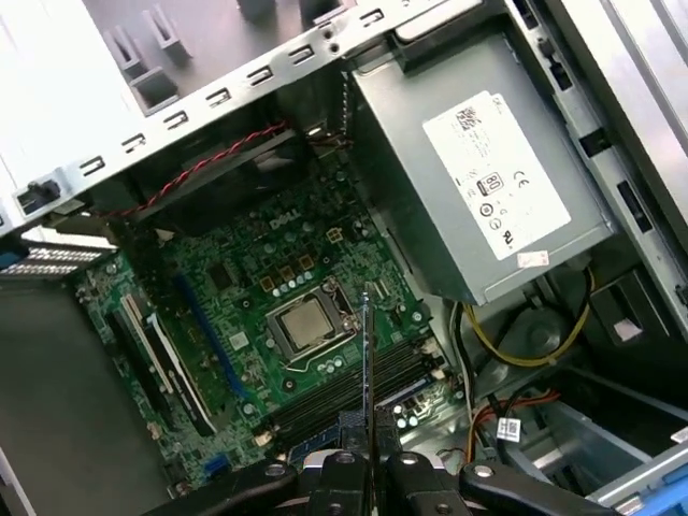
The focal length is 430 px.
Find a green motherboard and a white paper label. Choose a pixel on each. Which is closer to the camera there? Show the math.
Green motherboard: pixel (252, 300), depth ≈ 34.9 cm
White paper label: pixel (478, 140), depth ≈ 21.2 cm
Depths: 21.2 < 34.9
Closer to the camera: white paper label
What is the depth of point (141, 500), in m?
0.299
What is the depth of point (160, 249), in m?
0.344
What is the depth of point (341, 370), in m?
0.349
